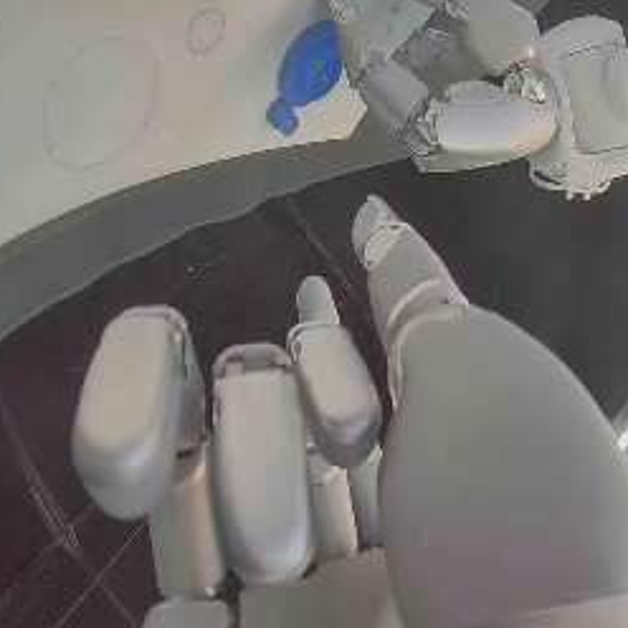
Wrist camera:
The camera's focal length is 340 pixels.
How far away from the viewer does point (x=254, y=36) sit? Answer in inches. 8.0 inches
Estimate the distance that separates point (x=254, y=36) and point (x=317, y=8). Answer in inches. 2.0 inches
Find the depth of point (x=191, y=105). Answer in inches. 8.3 inches
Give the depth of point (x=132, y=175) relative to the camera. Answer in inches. 8.4 inches
